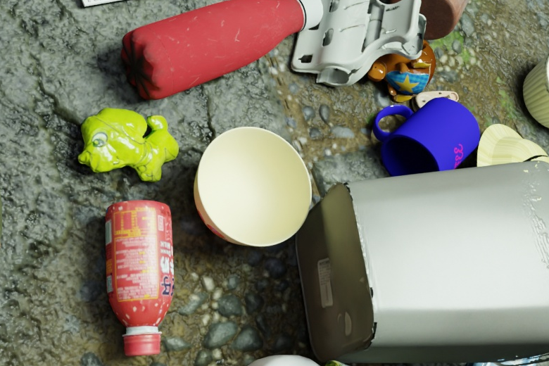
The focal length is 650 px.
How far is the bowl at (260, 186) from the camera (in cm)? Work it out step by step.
Edges: (252, 126), (252, 246)
True size ≈ 12.0 cm
Apparent size = 246 − 126 = 120 px
Distance = focal length × true size ÷ apparent size = 650 × 12.0 ÷ 120 = 65.0 cm
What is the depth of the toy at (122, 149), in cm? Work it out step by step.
Edges: (79, 154), (178, 154)
True size ≈ 9.7 cm
Apparent size = 178 − 79 = 99 px
Distance = focal length × true size ÷ apparent size = 650 × 9.7 ÷ 99 = 63.7 cm
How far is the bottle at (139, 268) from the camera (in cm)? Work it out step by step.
Edges: (138, 200), (142, 355)
True size ≈ 14.3 cm
Apparent size = √((142 − 138)² + (355 − 200)²) = 155 px
Distance = focal length × true size ÷ apparent size = 650 × 14.3 ÷ 155 = 60.0 cm
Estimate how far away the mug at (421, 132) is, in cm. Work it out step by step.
Edges: (373, 133), (480, 133)
True size ≈ 12.6 cm
Apparent size = 480 − 373 = 107 px
Distance = focal length × true size ÷ apparent size = 650 × 12.6 ÷ 107 = 76.5 cm
